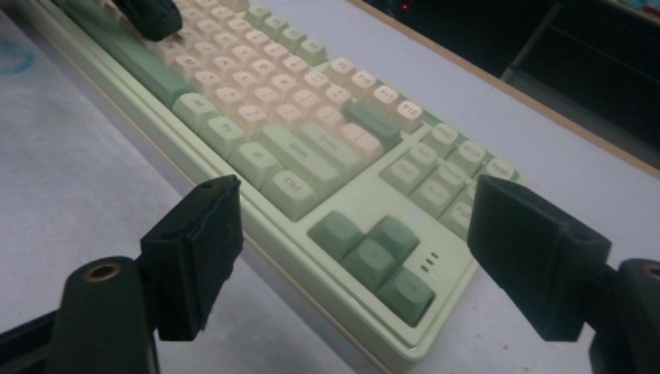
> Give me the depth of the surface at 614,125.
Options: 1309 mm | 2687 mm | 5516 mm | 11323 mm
1309 mm
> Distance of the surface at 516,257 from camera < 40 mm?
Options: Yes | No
No
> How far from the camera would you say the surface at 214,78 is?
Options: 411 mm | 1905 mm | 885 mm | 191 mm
191 mm
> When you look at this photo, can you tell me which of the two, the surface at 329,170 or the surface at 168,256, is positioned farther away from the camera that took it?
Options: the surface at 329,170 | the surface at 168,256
the surface at 329,170
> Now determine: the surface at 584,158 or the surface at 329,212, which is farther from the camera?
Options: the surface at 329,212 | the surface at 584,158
the surface at 584,158
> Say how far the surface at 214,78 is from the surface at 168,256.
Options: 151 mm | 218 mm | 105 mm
151 mm
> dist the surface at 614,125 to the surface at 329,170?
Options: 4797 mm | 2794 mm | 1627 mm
1627 mm
